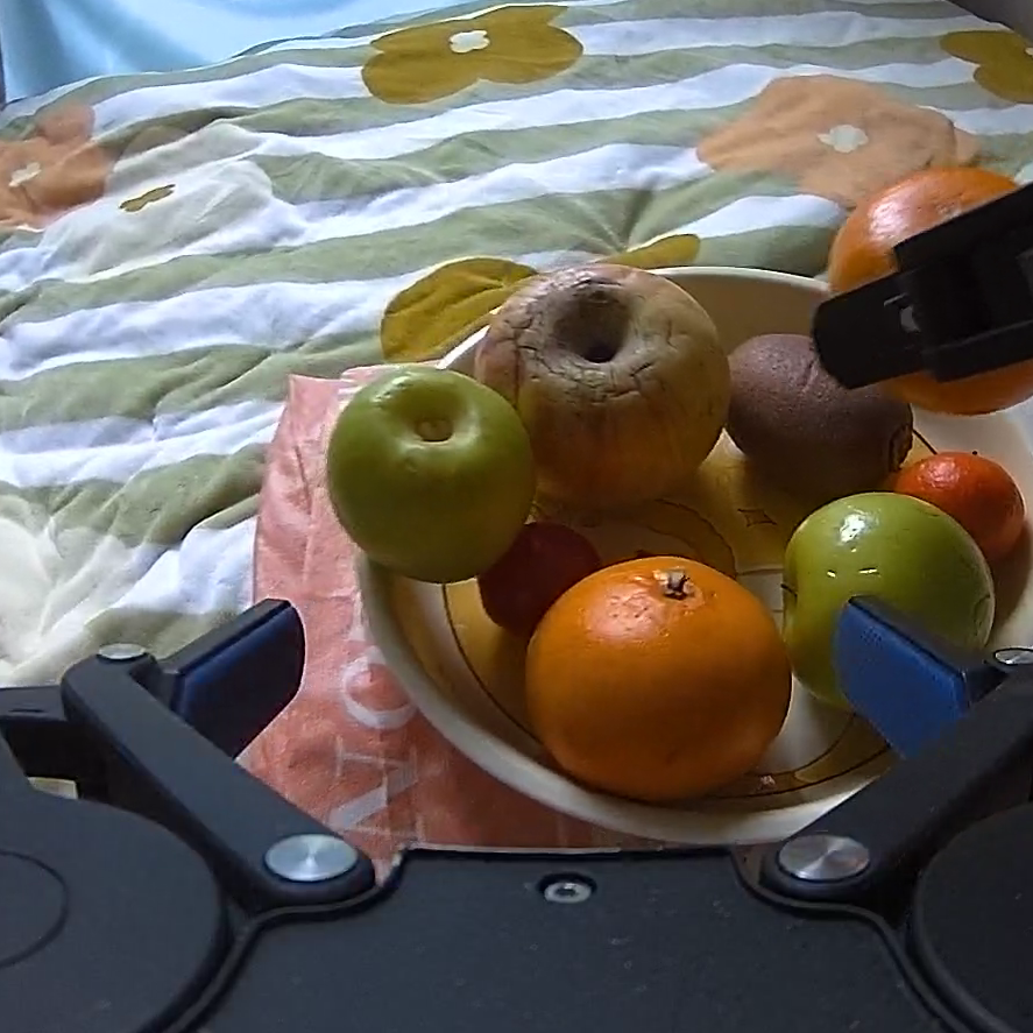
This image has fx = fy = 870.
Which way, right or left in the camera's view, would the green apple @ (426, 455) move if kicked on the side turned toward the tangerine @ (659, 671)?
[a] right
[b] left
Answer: b
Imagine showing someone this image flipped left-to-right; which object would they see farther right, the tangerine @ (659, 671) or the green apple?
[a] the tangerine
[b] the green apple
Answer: b
